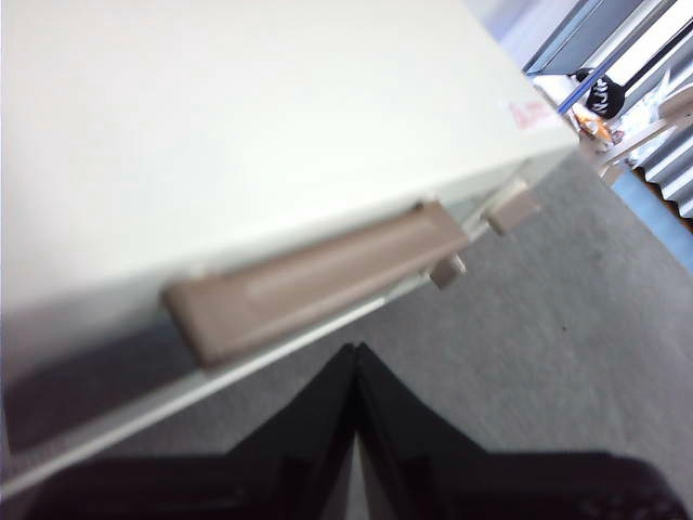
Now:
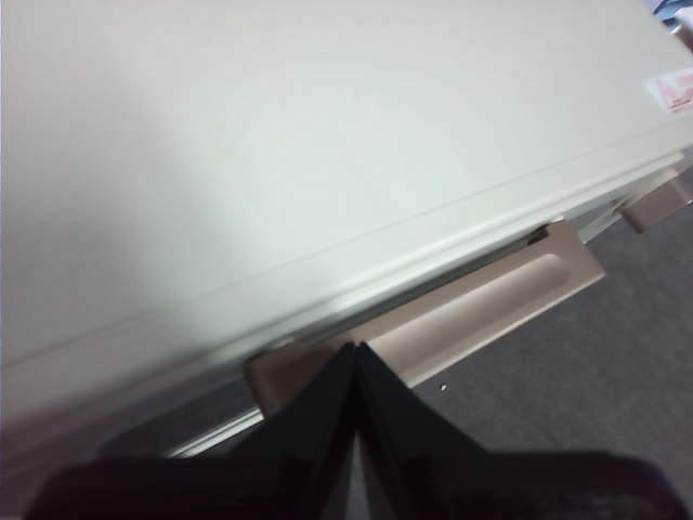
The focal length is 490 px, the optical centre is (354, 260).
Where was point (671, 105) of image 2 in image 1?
[520, 124]
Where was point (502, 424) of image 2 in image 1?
hidden
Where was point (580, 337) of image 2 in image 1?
[458, 341]
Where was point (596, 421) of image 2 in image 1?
[472, 415]
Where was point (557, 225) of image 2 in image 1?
[431, 206]
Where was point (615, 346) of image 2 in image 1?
[487, 349]
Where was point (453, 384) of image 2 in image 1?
hidden
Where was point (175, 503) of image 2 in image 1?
on the gripper
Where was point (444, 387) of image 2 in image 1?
hidden
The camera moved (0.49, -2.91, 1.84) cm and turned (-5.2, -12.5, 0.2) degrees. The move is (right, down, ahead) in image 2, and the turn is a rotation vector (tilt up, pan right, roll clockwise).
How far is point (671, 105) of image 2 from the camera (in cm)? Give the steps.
In image 1: (520, 124)
Lens distortion: small
Corrected for the turn = (520, 124) rotated by (5.2, 12.5, -0.2) degrees = (658, 56)
Shift in y = 56 - 105 = -49 px
Pixels from centre = 56 - 260 = -204 px
Depth = (focal length * move down - pixels from centre * move ahead) / shift = (490 * (-2.91) - (-204) * 1.84) / (-49) = (-1425.9 - (-375.36)) / (-49) = -1050.54 / (-49) = 21.4 cm
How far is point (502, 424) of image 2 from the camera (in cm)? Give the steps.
In image 1: hidden, so can't triangulate
Depth: about 34.9 cm
